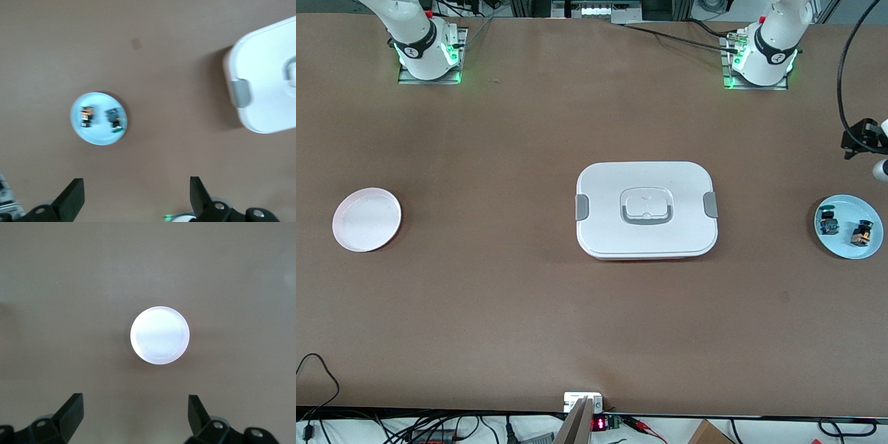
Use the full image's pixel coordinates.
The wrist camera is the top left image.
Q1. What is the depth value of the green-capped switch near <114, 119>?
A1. 57.4 centimeters

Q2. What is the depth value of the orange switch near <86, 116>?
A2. 58.1 centimeters

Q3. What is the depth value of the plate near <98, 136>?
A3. 62.4 centimeters

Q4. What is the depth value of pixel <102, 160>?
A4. 65.4 centimeters

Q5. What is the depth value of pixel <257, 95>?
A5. 39.4 centimeters

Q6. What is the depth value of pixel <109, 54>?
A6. 54.5 centimeters

